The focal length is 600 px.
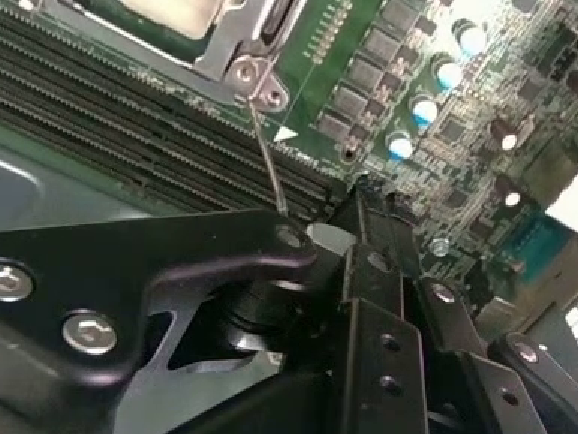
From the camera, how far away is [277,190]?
21.5cm

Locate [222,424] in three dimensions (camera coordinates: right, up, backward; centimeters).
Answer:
(-0.8, -2.5, -7.2)

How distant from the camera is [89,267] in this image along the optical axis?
8.1cm

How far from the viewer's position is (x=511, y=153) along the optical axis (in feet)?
0.674

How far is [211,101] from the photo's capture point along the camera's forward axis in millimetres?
205

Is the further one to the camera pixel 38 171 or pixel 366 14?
pixel 38 171

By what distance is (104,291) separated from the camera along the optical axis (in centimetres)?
7.8

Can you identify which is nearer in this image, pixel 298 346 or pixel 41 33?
pixel 298 346

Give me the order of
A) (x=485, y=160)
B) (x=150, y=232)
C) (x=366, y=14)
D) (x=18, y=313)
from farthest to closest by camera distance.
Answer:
(x=485, y=160) → (x=366, y=14) → (x=150, y=232) → (x=18, y=313)

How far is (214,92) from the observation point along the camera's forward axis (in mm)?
202

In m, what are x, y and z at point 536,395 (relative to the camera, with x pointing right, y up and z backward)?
(0.044, -0.032, -0.102)

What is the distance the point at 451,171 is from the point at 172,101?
100 mm

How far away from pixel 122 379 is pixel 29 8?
0.158m

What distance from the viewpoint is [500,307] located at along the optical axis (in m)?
0.208

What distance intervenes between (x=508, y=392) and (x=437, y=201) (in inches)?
5.26

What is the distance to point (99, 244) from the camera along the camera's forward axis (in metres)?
0.086

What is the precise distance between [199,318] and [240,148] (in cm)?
11.2
